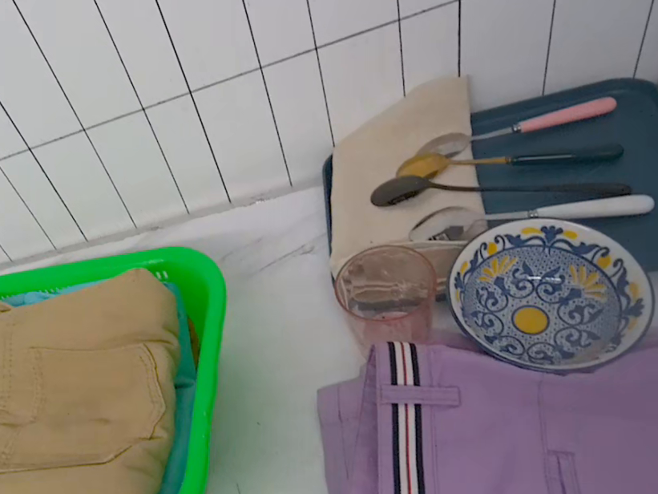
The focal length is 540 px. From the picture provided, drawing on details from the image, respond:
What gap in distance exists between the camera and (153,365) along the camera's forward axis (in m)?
0.42

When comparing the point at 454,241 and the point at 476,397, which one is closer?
the point at 476,397

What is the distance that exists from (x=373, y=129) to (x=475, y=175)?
0.11m

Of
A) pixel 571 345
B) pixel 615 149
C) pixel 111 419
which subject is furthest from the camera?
pixel 615 149

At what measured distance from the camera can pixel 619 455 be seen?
0.42m

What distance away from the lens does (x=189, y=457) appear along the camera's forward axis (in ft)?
1.16

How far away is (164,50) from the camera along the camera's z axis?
1.795 feet

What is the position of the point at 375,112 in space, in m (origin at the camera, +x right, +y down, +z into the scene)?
(0.040, -0.133, 0.639)

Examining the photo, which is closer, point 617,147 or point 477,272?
point 477,272

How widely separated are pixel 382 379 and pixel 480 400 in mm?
67

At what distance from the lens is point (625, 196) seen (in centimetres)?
56.4

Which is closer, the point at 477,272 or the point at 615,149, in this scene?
the point at 477,272

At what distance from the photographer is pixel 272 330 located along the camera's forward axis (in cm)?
53.6

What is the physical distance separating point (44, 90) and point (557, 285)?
0.52 meters

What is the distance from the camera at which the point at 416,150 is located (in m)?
0.63

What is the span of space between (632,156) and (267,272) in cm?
34.7

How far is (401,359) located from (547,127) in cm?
31.3

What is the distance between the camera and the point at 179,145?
62.2 cm

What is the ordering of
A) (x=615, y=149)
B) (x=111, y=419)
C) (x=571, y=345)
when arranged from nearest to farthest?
1. (x=111, y=419)
2. (x=571, y=345)
3. (x=615, y=149)

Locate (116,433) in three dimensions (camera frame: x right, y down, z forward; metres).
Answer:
(-0.165, 0.137, 0.387)

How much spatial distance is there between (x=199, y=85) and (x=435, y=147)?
25.5 cm

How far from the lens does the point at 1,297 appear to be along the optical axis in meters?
0.50

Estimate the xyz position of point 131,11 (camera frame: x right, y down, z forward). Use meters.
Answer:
(-0.196, -0.216, 0.517)
